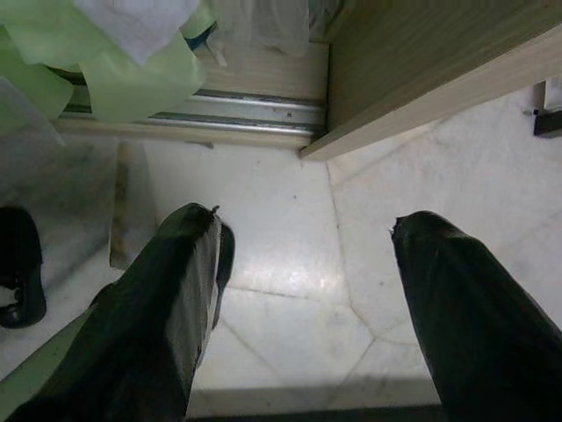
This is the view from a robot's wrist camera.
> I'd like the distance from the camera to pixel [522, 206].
71.6 cm or so.
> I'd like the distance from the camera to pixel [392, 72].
32.8 cm or so.
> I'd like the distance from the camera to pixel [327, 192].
64.5 cm or so.
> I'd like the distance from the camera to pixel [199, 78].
29.9 cm or so.
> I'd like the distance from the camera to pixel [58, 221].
59.6 cm or so.
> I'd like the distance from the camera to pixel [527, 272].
73.0 cm or so.
